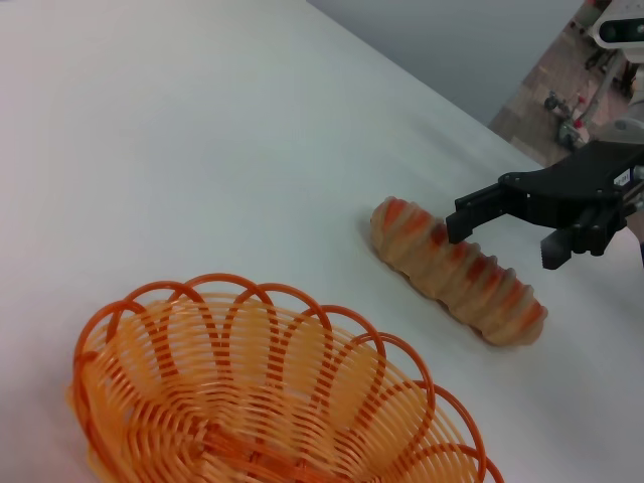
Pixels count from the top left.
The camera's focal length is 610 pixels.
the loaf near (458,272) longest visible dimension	13.7 cm
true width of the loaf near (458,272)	4.6 cm
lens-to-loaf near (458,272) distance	40.1 cm
